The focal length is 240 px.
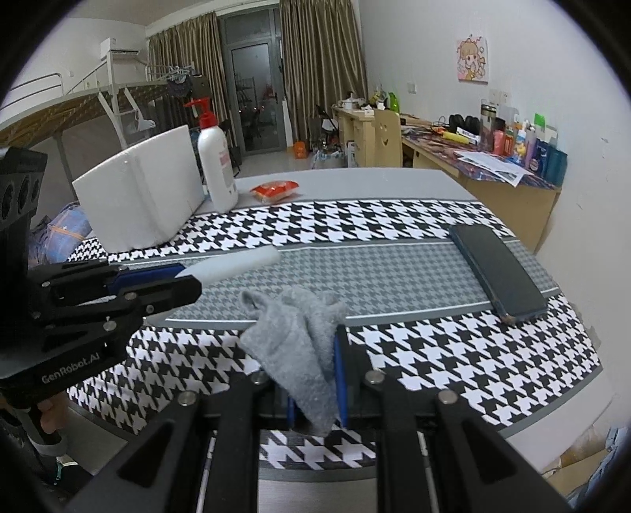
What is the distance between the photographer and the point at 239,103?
3047 millimetres

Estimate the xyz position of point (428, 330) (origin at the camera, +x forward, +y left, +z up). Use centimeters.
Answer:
(18.9, -9.7, -5.3)

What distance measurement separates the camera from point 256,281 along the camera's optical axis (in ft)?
0.823

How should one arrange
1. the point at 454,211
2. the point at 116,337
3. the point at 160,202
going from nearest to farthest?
the point at 116,337 < the point at 160,202 < the point at 454,211

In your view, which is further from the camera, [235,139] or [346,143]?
[235,139]

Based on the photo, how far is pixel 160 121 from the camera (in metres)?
2.817

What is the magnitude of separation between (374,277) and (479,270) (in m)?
0.122

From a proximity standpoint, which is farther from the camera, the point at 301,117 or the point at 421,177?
the point at 301,117

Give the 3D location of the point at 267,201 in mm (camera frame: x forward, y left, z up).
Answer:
(387, 80, 112)

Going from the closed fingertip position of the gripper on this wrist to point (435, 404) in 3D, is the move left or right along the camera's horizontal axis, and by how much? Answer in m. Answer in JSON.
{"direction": "right", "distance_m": 0.039}

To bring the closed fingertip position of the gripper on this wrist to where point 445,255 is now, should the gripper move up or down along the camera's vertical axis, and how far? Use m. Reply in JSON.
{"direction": "up", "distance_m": 0.053}

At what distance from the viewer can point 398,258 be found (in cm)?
26.3

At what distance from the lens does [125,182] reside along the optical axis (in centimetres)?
24.1

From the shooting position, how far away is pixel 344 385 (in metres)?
0.076

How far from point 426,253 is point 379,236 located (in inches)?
2.50

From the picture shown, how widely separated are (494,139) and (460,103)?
1.902 feet

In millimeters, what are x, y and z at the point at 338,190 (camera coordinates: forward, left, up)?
(414, -41, 141)

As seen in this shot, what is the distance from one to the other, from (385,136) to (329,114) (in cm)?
261.9

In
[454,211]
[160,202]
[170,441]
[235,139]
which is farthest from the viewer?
[235,139]

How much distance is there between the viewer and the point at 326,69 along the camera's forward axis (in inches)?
103.93

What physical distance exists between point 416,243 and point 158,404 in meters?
0.324

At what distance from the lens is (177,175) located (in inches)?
13.22

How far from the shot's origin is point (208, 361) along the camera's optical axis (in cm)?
18.0

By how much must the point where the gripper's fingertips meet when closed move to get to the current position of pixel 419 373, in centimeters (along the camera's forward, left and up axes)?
(3.1, -7.8, -4.3)

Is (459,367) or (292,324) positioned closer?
(292,324)

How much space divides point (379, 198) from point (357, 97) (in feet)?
11.506

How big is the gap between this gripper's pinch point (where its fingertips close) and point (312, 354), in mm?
37
